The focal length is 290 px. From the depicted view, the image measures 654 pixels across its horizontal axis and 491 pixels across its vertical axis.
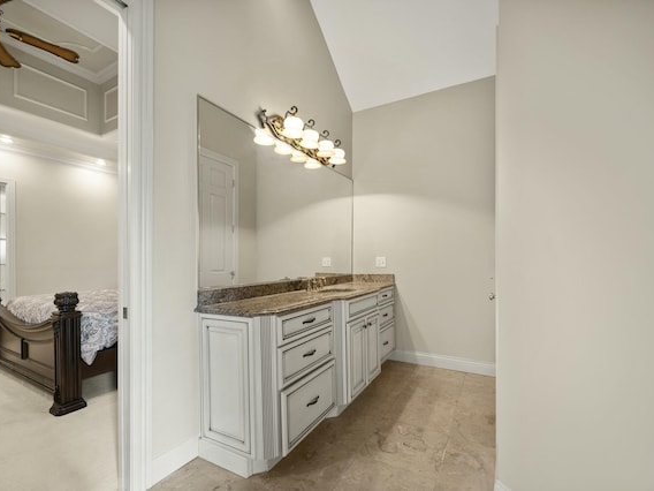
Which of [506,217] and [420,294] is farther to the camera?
[420,294]

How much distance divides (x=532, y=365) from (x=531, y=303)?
254 mm

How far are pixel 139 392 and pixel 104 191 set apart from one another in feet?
13.8

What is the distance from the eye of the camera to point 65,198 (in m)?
4.11

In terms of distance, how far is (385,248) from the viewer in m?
3.25

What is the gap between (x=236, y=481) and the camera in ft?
4.89

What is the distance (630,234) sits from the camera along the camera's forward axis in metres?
0.94

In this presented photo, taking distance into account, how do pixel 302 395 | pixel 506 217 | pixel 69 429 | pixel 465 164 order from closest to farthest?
pixel 506 217 < pixel 302 395 < pixel 69 429 < pixel 465 164

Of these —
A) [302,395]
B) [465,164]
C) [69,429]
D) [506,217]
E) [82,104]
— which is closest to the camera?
[506,217]

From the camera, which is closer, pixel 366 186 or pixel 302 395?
pixel 302 395

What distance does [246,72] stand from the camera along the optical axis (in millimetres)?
2087

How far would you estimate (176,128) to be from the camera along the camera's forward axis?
1.63m

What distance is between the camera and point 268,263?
2.32 m

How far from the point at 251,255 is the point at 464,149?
2300 millimetres

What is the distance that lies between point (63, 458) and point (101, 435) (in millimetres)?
258

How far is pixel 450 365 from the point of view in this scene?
2.92 meters

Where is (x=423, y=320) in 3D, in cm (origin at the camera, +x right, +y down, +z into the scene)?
(102, 80, 305)

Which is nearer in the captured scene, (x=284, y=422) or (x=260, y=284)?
(x=284, y=422)

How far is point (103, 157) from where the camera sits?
399 cm

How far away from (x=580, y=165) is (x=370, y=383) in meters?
2.21

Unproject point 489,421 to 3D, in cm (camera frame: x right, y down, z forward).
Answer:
(114, 122, 200)

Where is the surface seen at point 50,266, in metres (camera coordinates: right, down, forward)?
(-3.59, 0.28, 3.93)

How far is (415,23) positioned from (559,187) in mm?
2353
